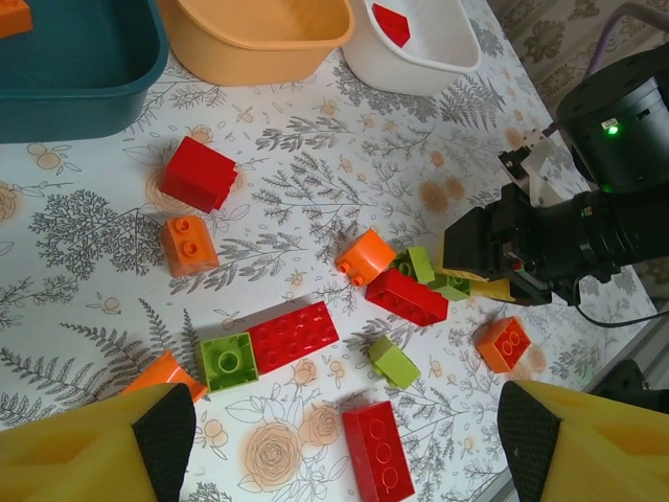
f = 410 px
If a divider were set up midway between the orange brick at <503, 345> and the green brick at <226, 360>, which compartment would the orange brick at <503, 345> end up in, from the camera's view: right or left?
[a] left [b] right
[b] right
If you cut the photo vertically between the orange brick at <503, 345> and the orange lego at <184, 235>, would the orange lego at <184, 235> be on the left-hand piece?
[a] yes [b] no
[a] yes
To tap the orange lego at <184, 235> on the edge farthest from the gripper, which edge should the gripper aim for, right or left as seen by the camera?
[a] left [b] right
[a] left
Suppose the orange brick at <503, 345> and the orange lego at <184, 235> were aligned directly in front of the lens, one behind the other. Which would hide the other, the orange lego at <184, 235> or the orange brick at <503, 345>?
[a] the orange lego [b] the orange brick
[a] the orange lego
If the gripper ignored the item closer to the image's bottom edge, which of the green brick at <226, 360> or the orange lego at <184, 235> would it pick?
[a] the orange lego [b] the green brick
[a] the orange lego
